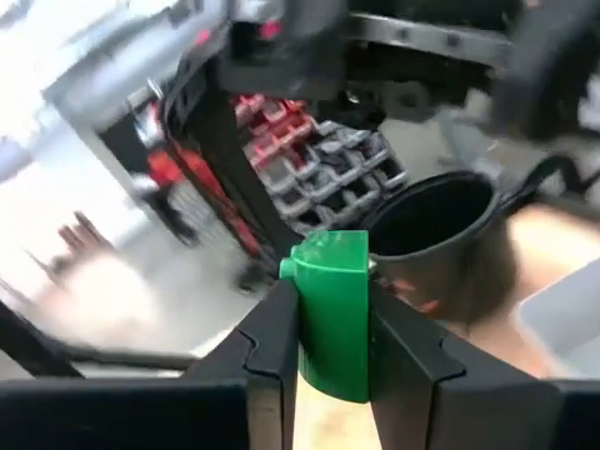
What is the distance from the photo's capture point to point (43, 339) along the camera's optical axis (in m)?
0.550

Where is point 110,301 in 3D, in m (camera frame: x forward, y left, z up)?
(4.108, 1.965, -0.797)

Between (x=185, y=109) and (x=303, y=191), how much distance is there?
1.791m

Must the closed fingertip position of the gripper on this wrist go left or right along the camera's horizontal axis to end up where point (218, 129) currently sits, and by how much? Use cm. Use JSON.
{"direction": "left", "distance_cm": 10.6}

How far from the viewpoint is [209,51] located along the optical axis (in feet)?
1.256

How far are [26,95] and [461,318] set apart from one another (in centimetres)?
436.6

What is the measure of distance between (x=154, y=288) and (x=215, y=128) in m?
3.943

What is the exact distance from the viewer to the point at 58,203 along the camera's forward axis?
3.924 m

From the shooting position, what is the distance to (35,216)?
3.919 meters

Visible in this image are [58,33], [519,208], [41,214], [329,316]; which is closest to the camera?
[329,316]

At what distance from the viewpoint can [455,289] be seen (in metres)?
0.450

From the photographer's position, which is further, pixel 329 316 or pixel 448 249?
pixel 448 249

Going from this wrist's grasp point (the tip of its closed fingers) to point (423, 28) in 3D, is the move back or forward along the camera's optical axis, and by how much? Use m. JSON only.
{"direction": "forward", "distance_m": 0.056}

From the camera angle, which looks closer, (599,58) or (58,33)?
(599,58)

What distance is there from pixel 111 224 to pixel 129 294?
0.746 meters

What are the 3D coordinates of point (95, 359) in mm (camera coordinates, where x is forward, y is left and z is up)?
(569, 295, -194)

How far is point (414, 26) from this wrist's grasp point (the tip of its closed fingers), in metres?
0.122

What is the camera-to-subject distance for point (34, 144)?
373.6 centimetres

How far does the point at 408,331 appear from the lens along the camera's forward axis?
0.074 metres

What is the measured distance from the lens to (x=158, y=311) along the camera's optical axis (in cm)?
356.2

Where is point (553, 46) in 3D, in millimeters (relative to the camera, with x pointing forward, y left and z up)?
(139, -86, 61)

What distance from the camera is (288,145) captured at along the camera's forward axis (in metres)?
2.190

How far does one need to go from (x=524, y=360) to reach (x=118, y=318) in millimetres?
4177

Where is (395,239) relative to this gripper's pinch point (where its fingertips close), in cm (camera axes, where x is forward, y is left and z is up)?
(46.2, -12.6, -0.1)

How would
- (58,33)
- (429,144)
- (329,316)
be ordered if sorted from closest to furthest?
(329,316), (429,144), (58,33)

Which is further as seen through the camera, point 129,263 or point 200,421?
point 129,263

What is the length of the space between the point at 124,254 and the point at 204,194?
2.123 meters
